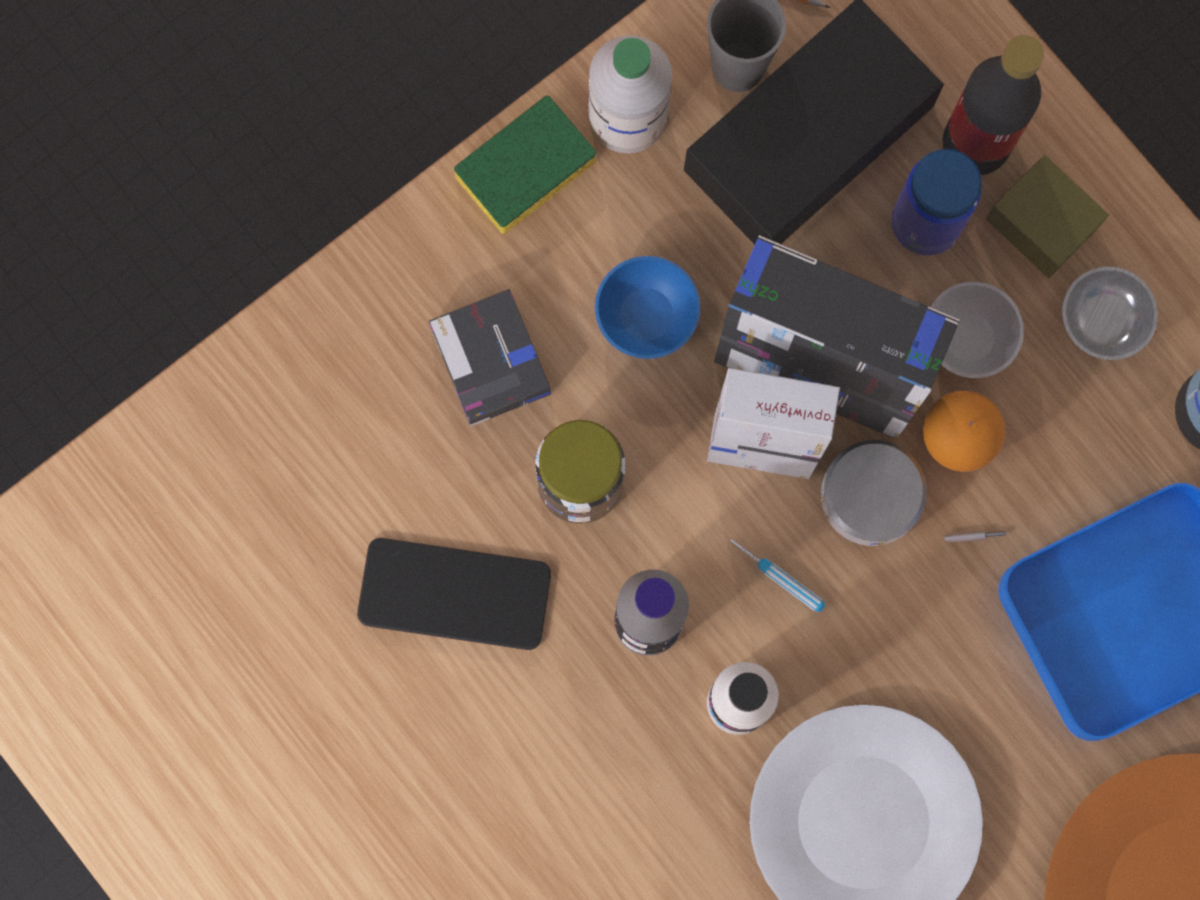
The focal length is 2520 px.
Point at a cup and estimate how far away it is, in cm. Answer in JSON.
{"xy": [743, 40], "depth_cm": 216.2}
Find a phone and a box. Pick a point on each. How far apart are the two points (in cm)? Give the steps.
Phone: at (454, 593), depth ≈ 208.1 cm
Box: at (1046, 216), depth ≈ 210.3 cm
Difference across the image ≈ 58.4 cm
Depth difference = 210.3 − 208.1 = 2.2 cm
Total distance = √(difference across the image² + depth difference²) = √(58.4² + 2.2²) = 58.4 cm
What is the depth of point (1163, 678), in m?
2.08
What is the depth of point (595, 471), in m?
2.00
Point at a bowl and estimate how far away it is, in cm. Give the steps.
Location: (1110, 313)
Opposite edges: (1062, 313), (1157, 313)
Size in pixels = 1157 − 1062 = 95 px
Real size ≈ 7.9 cm
Depth = focal length × real size / size in pixels = 2520 × 7.9 / 95 = 209.6 cm
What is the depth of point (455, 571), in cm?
208.4
